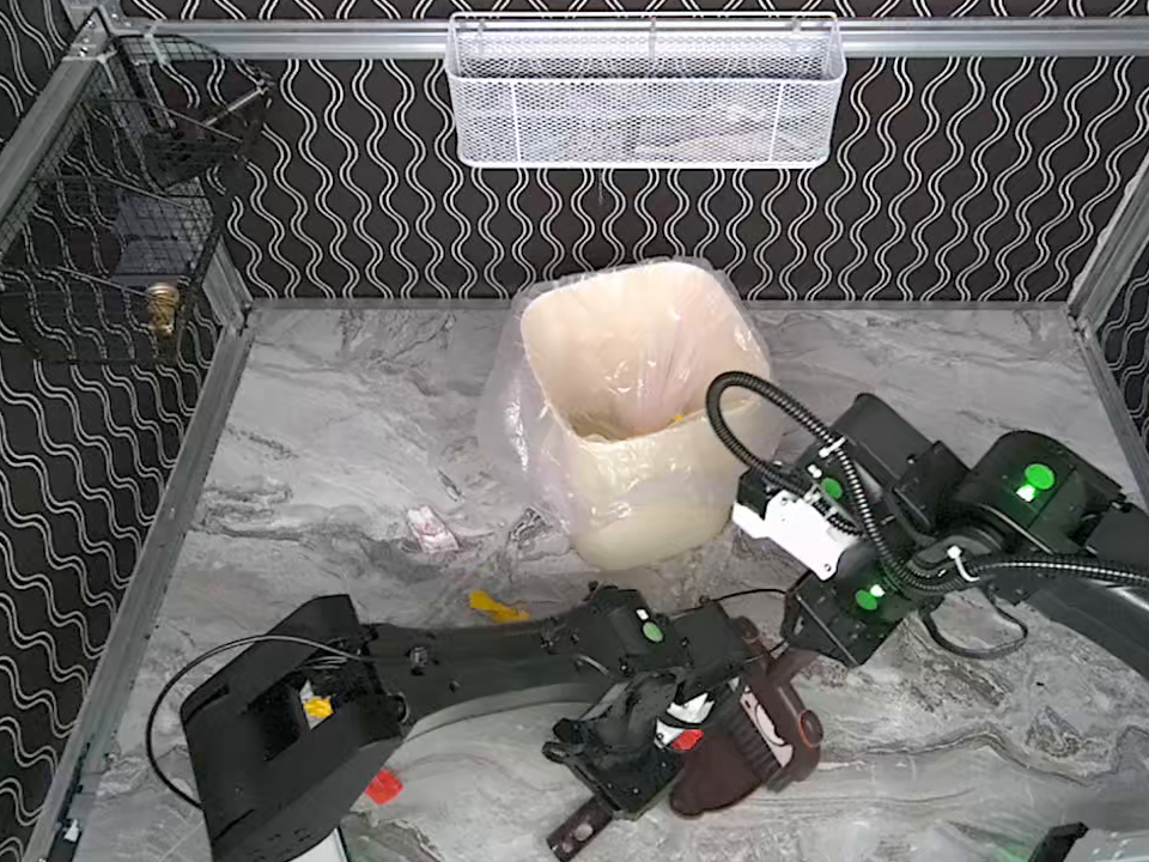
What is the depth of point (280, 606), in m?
0.954
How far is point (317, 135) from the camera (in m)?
1.070
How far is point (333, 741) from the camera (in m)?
0.441
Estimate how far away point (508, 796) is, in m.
0.835
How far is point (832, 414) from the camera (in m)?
1.127
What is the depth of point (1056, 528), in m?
0.459
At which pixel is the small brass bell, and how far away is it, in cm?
(163, 297), 83.1 cm
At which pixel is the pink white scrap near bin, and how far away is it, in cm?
(432, 533), 99.7 cm
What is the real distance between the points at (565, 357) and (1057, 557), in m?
0.571
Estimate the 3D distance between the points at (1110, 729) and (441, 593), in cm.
68.6
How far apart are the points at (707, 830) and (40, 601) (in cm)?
67.0
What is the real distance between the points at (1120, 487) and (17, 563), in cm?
88.9
